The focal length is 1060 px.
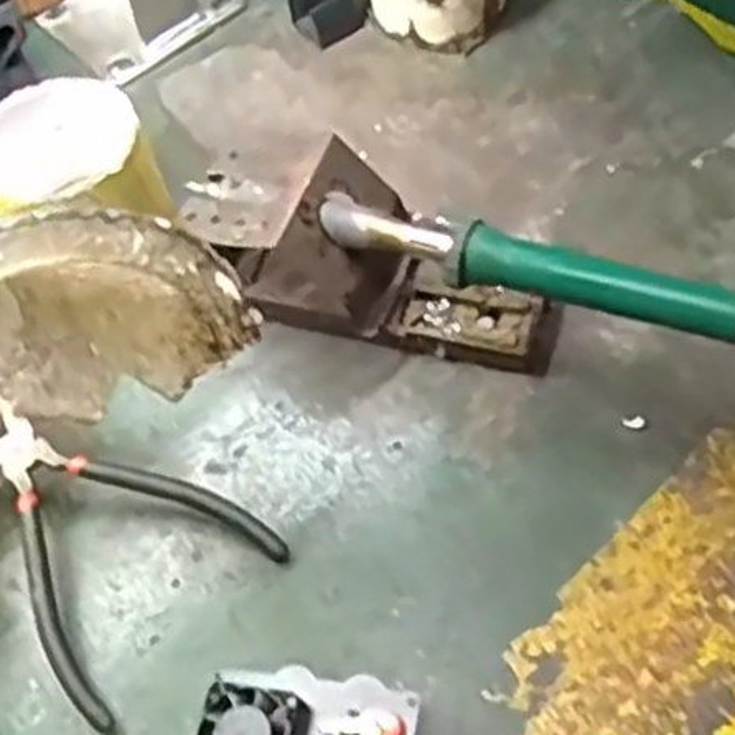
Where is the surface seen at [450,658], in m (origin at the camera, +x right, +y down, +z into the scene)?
(0.035, 0.121, 0.445)

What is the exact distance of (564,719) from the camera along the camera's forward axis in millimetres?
428

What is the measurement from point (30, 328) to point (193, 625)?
0.152m

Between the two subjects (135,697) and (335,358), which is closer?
(135,697)

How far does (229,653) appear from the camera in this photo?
0.454 meters

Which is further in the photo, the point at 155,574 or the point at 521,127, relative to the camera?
the point at 521,127

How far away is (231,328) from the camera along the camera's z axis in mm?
433

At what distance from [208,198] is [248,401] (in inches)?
3.92

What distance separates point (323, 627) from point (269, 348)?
0.144m

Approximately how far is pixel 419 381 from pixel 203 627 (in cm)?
15.3

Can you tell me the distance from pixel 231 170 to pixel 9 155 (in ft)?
0.362

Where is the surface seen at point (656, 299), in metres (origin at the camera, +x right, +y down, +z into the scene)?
(0.119, -0.028, 0.440)

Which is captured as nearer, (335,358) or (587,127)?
(335,358)

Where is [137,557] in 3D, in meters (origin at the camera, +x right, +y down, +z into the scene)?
(-0.103, 0.085, 0.475)

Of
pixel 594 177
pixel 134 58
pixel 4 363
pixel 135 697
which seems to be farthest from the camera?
pixel 134 58

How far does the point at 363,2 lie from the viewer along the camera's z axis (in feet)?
2.111

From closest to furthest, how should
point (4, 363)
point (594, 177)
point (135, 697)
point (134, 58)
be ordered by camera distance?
point (135, 697)
point (4, 363)
point (594, 177)
point (134, 58)

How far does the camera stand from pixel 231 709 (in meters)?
0.426

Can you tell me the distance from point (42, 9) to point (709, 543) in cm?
50.4

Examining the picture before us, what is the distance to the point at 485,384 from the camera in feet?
1.675

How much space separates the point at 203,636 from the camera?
0.458 metres

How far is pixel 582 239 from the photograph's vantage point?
55.6 cm

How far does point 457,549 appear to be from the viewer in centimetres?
47.0
